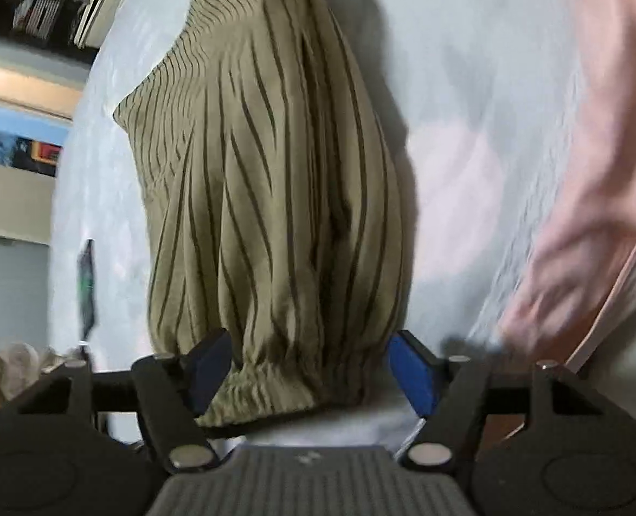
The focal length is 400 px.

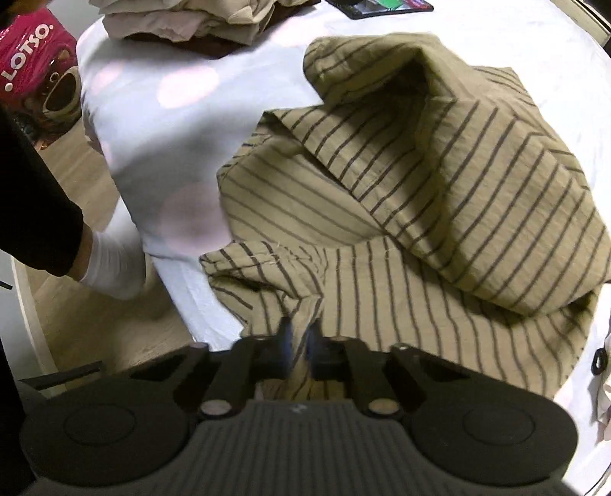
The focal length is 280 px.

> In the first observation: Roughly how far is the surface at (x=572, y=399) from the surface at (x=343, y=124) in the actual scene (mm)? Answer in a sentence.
Measured in 3D, the distance from the surface at (x=572, y=399) to the surface at (x=343, y=124) is 138 mm.
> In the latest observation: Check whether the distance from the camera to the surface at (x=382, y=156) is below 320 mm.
Yep
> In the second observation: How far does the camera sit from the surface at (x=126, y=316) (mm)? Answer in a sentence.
The camera is separated from the surface at (x=126, y=316) by 846 mm.
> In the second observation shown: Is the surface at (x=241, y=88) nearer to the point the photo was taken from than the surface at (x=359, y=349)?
Nope
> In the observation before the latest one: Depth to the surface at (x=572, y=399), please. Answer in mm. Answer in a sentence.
The surface at (x=572, y=399) lies at roughly 71 mm from the camera.
